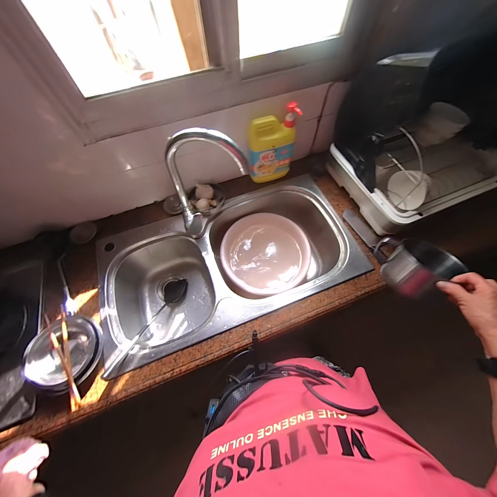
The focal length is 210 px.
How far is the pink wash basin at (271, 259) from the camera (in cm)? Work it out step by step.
Edges: (219, 254), (311, 254)
Actual size ≈ 34.3 cm
Size in pixels = 311 - 219 = 92 px
Depth = focal length · actual size / size in pixels = 210 · 34.3 / 92 = 78.3 cm
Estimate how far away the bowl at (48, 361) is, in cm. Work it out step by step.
Edges: (59, 319), (59, 394)
Actual size ≈ 17.9 cm
Size in pixels = 394 - 319 = 75 px
Depth = focal length · actual size / size in pixels = 210 · 17.9 / 75 = 50.1 cm
